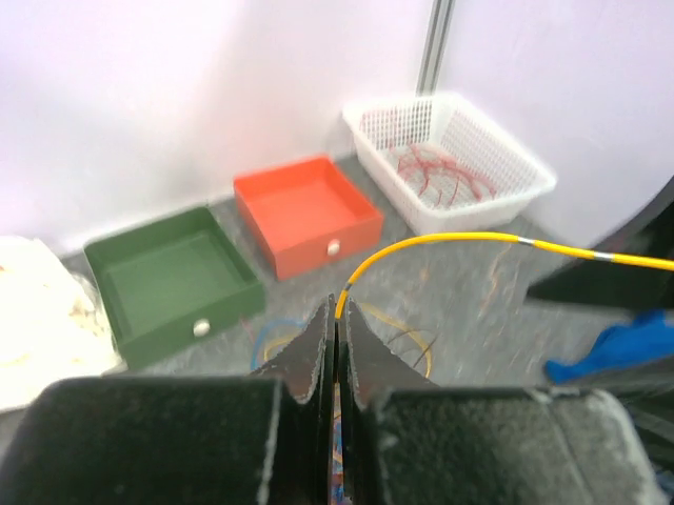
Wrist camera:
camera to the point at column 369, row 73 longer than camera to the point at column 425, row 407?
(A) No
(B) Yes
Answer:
(B)
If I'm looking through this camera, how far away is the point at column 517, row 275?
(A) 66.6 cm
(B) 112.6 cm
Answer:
(A)
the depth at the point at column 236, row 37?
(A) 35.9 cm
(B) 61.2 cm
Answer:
(B)
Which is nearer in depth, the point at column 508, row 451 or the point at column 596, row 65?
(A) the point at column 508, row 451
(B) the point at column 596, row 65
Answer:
(A)
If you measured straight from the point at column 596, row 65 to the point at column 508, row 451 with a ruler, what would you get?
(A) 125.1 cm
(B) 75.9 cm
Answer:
(B)
